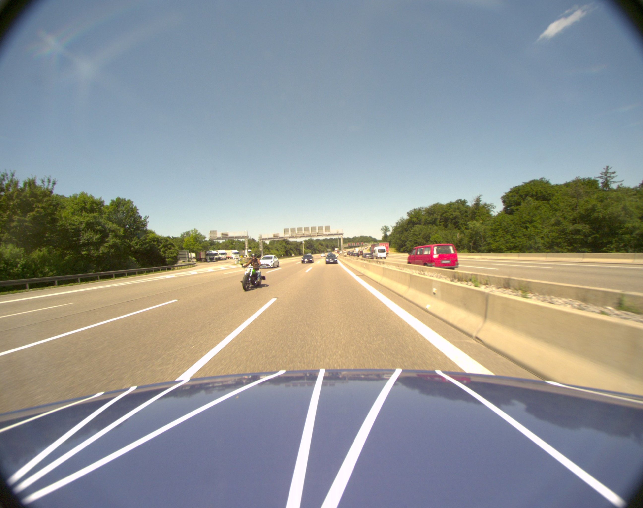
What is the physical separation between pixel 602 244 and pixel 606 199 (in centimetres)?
1013

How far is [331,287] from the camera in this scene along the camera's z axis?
10.9 metres

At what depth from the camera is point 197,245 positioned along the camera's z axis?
235ft

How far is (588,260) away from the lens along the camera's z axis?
20.6 meters

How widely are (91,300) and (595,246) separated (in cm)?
8469

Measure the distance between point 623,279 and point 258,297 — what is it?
16.4 meters

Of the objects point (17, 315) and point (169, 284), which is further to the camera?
point (169, 284)

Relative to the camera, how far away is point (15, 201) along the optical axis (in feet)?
64.9

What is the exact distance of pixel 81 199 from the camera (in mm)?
29137

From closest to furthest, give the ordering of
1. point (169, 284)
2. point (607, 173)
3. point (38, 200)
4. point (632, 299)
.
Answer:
point (632, 299), point (169, 284), point (38, 200), point (607, 173)

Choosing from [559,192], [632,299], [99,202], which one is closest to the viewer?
[632,299]

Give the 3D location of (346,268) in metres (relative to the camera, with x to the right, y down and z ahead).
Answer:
(2.49, 1.22, 23.88)

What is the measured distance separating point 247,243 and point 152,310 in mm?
50003

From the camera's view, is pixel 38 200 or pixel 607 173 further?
pixel 607 173

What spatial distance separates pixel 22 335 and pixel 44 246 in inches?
1155

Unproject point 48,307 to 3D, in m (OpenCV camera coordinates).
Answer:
(-9.99, 1.85, 8.21)

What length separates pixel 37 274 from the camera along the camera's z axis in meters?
20.6

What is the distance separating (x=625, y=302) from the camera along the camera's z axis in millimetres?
6477

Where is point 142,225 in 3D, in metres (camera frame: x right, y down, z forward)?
(-28.71, -4.88, 35.85)

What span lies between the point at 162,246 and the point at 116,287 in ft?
111

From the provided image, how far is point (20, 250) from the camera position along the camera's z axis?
19.3 metres

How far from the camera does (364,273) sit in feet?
50.4

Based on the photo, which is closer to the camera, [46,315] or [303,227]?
[46,315]
